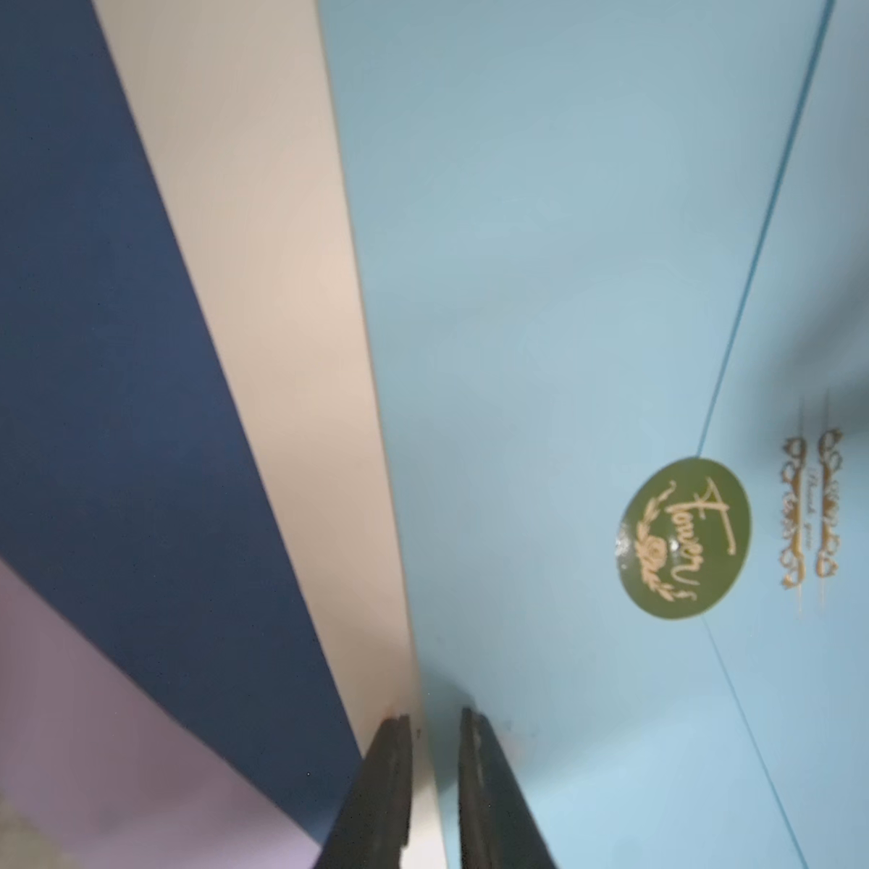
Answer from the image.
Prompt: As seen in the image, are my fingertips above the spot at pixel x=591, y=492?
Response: No

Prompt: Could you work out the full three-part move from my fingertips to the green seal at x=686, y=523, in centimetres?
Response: Right by 5.2 cm, up by 3.0 cm, forward by 2.2 cm

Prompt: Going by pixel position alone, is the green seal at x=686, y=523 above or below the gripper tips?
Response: Above

